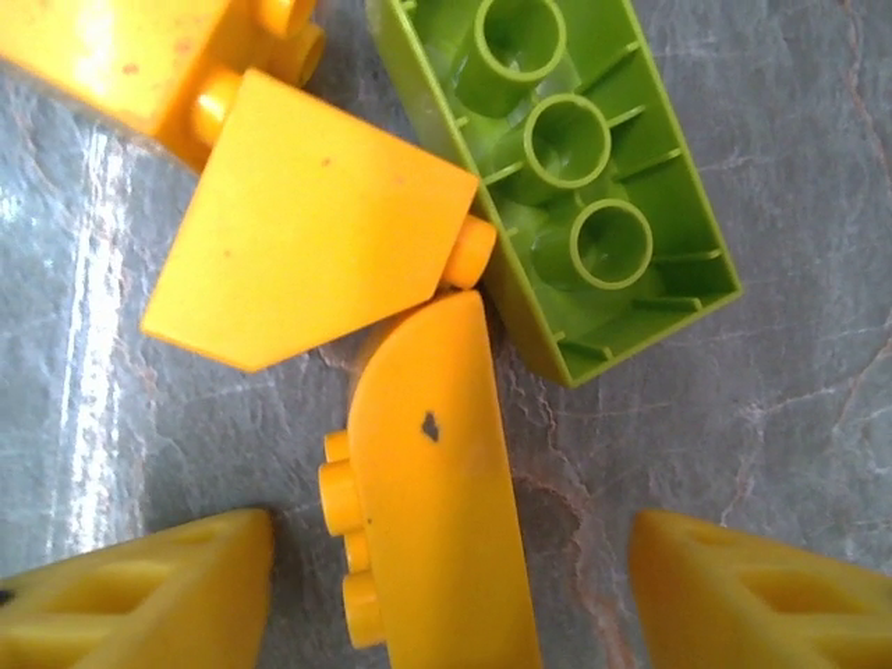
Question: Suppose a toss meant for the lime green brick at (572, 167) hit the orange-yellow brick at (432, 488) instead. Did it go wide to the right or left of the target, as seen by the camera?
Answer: Left.

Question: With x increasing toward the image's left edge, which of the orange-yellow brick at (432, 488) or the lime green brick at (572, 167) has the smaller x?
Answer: The lime green brick.

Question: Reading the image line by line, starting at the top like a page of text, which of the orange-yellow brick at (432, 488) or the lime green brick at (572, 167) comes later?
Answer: The orange-yellow brick.

